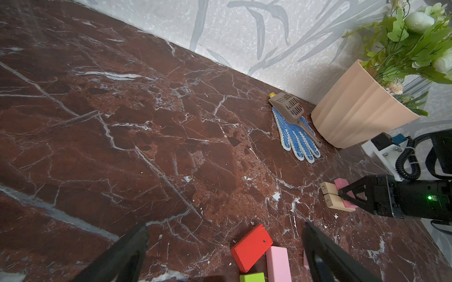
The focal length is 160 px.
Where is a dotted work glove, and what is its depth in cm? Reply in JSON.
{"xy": [295, 139], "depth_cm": 42.8}
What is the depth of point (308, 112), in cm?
56.4
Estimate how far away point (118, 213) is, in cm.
19.0
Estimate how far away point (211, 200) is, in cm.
24.7
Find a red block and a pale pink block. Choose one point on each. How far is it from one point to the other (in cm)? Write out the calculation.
Red block: pixel (252, 247), depth ≈ 22.0 cm
Pale pink block: pixel (341, 182), depth ≈ 37.1 cm
Gap across the image ≈ 24.0 cm
Depth gap = 37.1 − 22.0 = 15.1 cm
Distance = √(gap across the image² + depth gap²) = √(24.0² + 15.1²) = 28.4 cm
